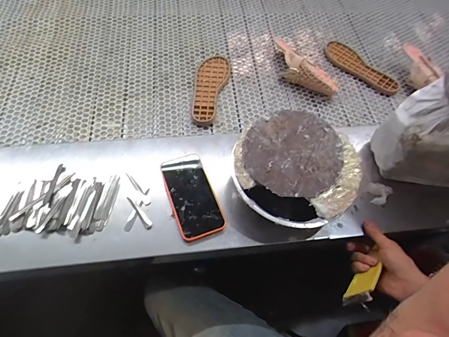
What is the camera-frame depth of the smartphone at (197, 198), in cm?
54.5
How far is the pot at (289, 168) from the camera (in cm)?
54.9
